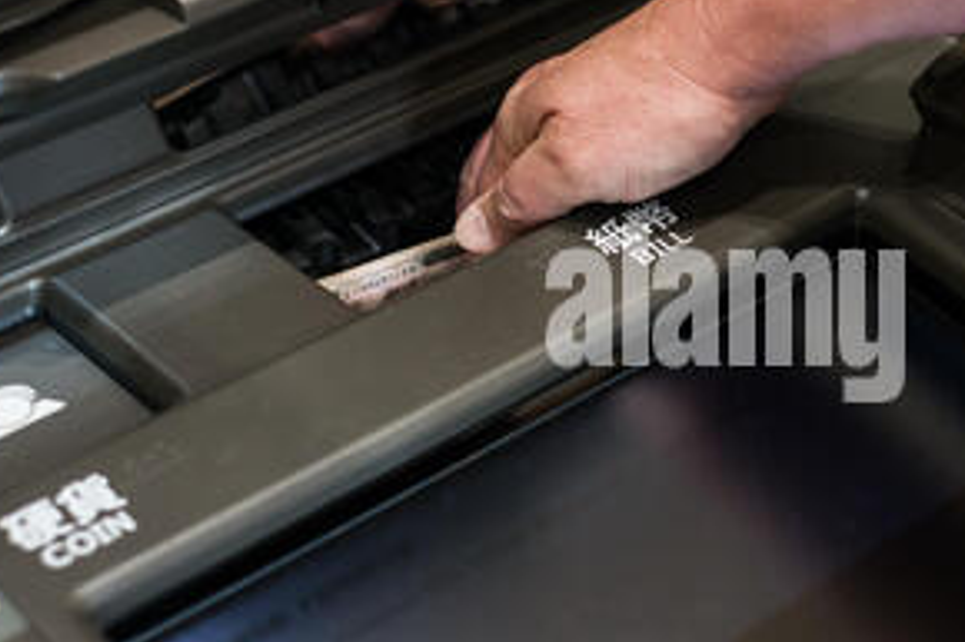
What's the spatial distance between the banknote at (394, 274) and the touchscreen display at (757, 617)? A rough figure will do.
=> 8 in.
